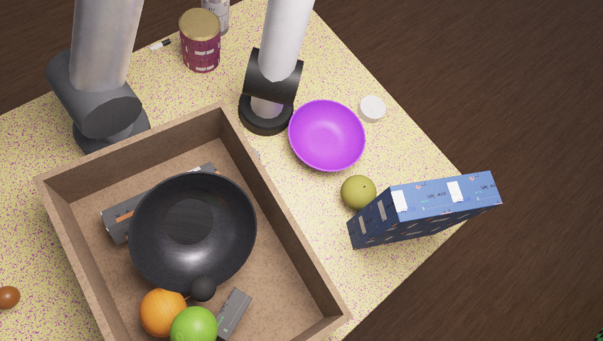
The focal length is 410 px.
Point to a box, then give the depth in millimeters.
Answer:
(232,312), 632 millimeters

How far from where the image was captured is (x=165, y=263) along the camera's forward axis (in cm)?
65.2

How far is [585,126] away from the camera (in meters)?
1.901

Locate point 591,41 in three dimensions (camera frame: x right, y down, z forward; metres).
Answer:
(1.484, -0.659, 2.120)

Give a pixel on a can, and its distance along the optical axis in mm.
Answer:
[200,40], 738 mm

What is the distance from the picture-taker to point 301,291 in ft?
2.349

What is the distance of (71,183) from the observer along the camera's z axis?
0.639 m

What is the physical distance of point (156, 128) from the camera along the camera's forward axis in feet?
2.125

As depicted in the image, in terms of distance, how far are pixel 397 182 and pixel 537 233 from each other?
1.125 meters

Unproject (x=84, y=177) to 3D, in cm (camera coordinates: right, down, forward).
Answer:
(-33.6, 1.0, 64.4)

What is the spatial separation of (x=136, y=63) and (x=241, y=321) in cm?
52.8

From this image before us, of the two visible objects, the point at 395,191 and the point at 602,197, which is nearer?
the point at 395,191

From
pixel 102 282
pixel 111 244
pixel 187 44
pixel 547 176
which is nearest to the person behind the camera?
pixel 102 282

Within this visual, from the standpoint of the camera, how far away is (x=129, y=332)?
25.30 inches

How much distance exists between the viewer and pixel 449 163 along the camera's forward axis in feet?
2.865

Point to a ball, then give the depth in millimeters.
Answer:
[203, 288], 606 millimeters

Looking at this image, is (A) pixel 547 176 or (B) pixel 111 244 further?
(A) pixel 547 176

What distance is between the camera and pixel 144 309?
60.1cm

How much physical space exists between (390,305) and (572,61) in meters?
1.558

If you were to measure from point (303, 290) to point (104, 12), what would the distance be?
0.512 metres
